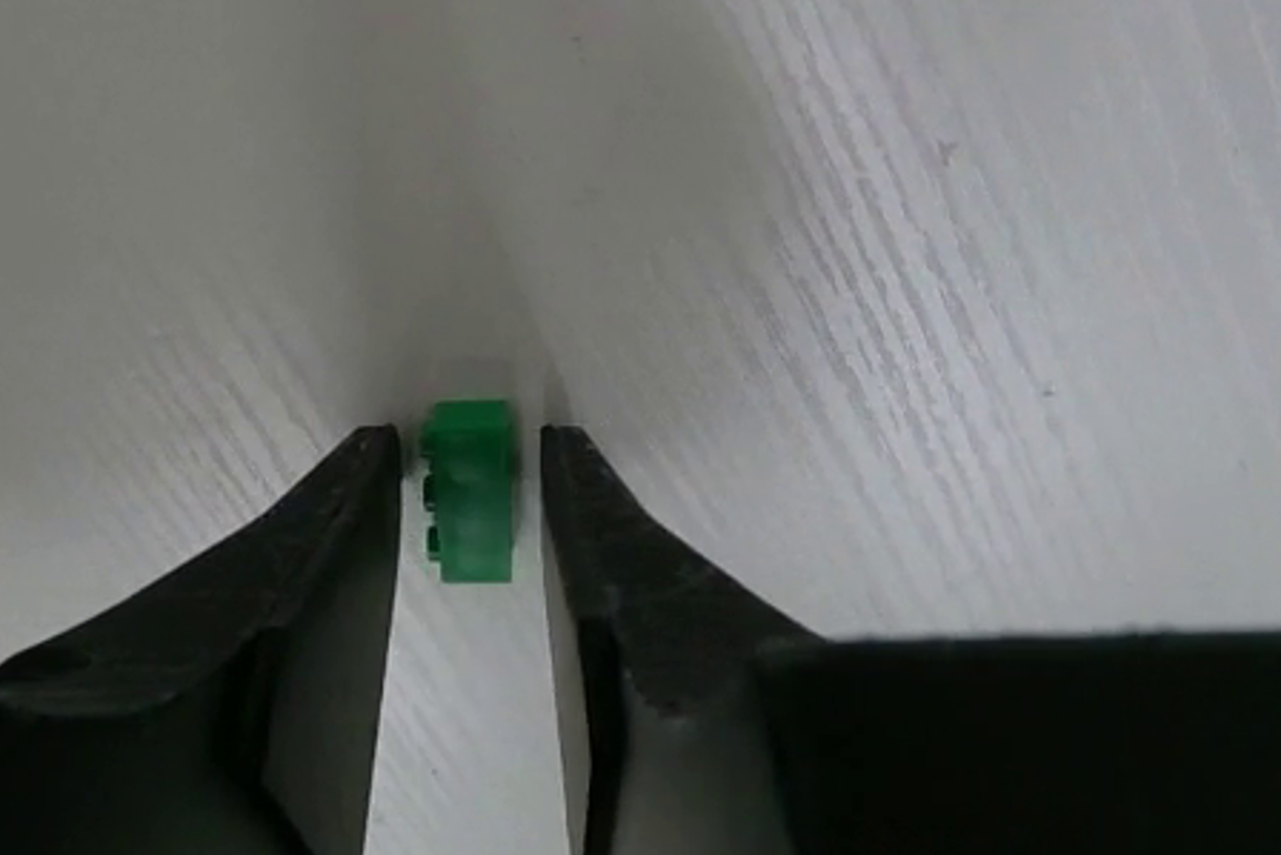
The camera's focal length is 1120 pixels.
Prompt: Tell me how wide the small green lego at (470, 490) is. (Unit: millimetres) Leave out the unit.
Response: 12

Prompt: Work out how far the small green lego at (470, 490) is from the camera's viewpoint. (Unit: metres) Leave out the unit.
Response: 0.145

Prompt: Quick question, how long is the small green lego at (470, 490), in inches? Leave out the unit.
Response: 0.9

